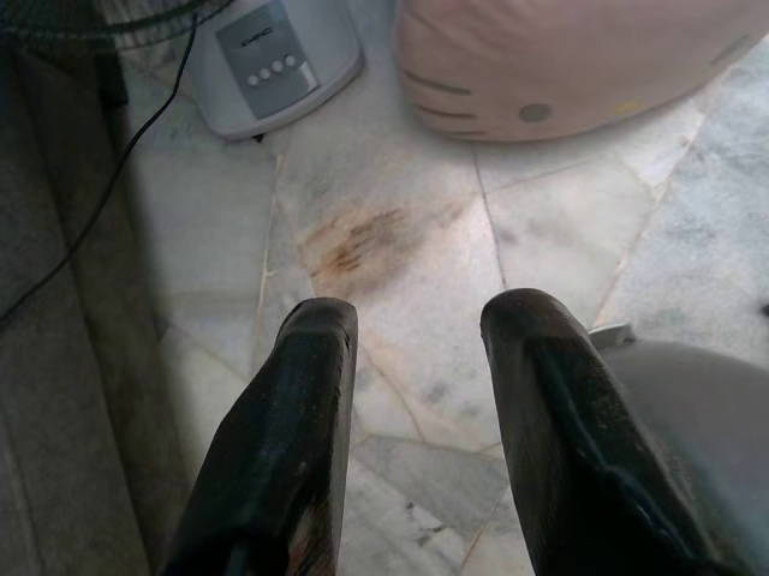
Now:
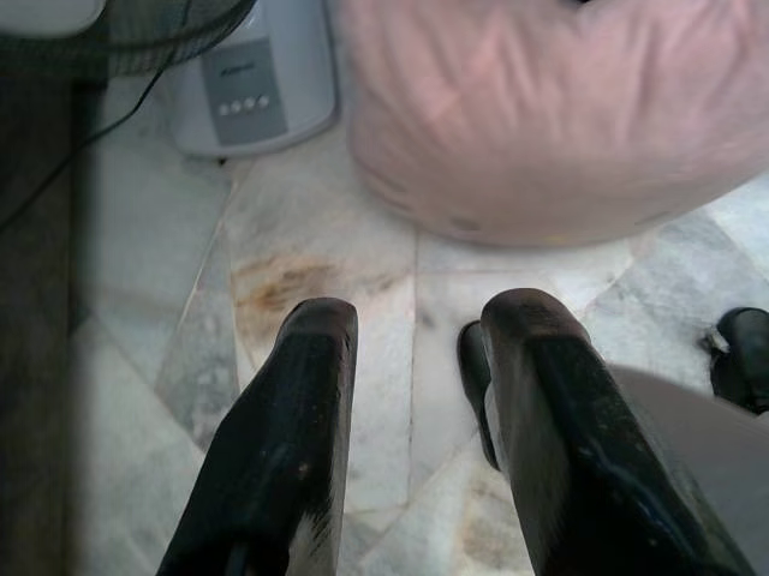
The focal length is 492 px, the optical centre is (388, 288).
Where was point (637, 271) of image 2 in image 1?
[711, 128]
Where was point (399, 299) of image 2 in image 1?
[473, 223]
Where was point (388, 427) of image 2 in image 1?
hidden
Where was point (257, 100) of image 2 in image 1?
[284, 61]
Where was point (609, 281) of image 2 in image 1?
[684, 145]
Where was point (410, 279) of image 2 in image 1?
[478, 200]
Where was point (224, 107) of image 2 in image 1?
[252, 77]
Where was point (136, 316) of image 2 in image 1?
[215, 313]
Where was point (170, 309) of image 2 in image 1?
[246, 297]
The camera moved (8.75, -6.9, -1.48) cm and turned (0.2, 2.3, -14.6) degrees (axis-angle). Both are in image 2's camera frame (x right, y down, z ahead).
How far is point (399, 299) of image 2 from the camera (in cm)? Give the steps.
In image 1: (473, 223)
Lens distortion: small
Corrected for the turn = (473, 223) rotated by (-0.2, -2.3, 14.6) degrees = (466, 246)
Parallax in x = 466 - 399 = 67 px
Pixels from centre = 466 - 388 = 78 px
Depth = (focal length * move right - pixels from centre * move ahead) / parallax = (492 * 8.75 - 78 * (-1.48)) / 67 = (4305 - (-115.44)) / 67 = 4420.44 / 67 = 66.0 cm
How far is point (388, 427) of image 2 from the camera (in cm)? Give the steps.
In image 1: hidden, so can't triangulate
Estimated depth ≈ 64.5 cm
